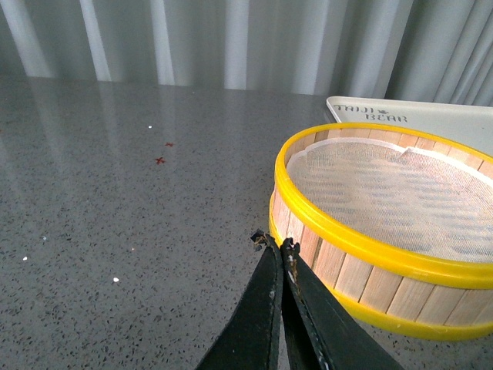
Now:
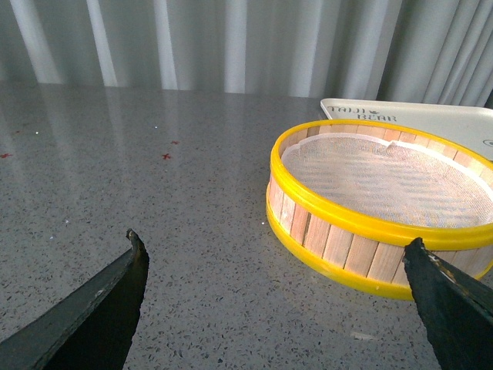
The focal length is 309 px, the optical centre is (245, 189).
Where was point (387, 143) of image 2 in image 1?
[402, 150]
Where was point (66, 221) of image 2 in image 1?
[44, 238]
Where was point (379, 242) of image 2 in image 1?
[403, 277]
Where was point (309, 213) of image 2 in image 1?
[320, 237]
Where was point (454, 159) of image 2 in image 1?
[478, 169]
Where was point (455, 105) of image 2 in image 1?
[469, 105]
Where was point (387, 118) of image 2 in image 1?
[397, 118]
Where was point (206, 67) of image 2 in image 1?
[205, 61]
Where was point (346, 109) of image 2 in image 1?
[353, 108]
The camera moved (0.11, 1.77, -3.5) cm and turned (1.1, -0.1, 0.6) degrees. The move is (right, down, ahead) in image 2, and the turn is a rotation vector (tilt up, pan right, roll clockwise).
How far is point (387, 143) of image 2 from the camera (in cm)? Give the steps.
Match in image 1: (402, 150)
Lens distortion: small
With the camera's turn undone = (402, 150) rotated by (-1.1, 0.1, -0.6) degrees = (402, 154)
Shift in x = 402 − 387 = 15 px
Pixels from centre = 402 − 245 = 157 px
Depth = (focal length × move right − pixels from centre × move ahead) ÷ shift = (309 × 0.11 − 157 × (-3.5)) ÷ 15 = (33.99 − (-549.5)) ÷ 15 = 583.49 ÷ 15 = 38.9 cm
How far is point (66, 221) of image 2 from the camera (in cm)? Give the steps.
Match in image 1: (44, 238)
Lens distortion: small
With the camera's turn undone = (44, 238) rotated by (-1.1, 0.1, -0.6) degrees = (45, 246)
Shift in y = 246 − 221 = 25 px
Pixels from centre = 246 − 189 = 57 px
Depth = (focal length × move down − pixels from centre × move ahead) ÷ shift = (309 × 1.77 − 57 × (-3.5)) ÷ 25 = (546.93 − (-199.5)) ÷ 25 = 746.43 ÷ 25 = 29.9 cm
